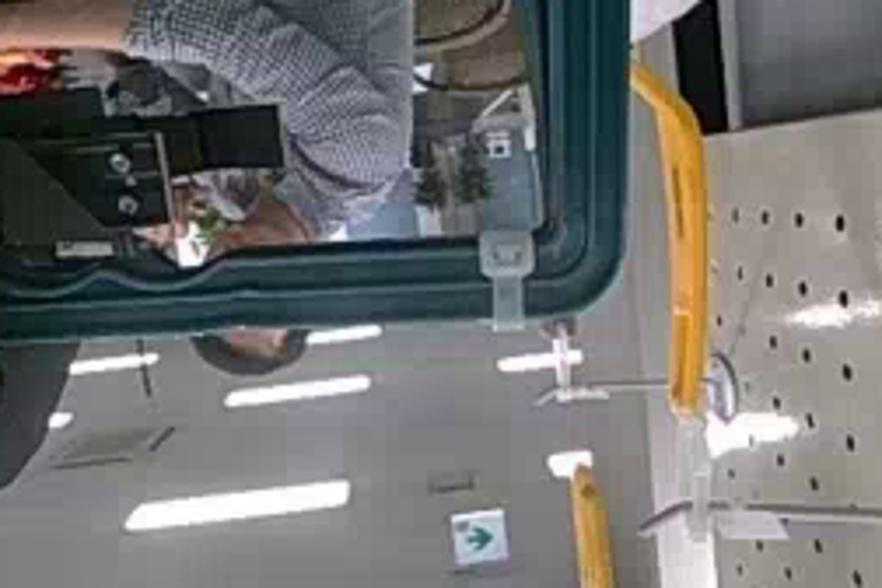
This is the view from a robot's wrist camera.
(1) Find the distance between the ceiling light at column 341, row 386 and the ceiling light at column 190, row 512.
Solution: 87.4 centimeters.
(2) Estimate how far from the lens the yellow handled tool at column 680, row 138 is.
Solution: 21.5 centimeters.
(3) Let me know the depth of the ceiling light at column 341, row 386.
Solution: 364.1 centimeters.
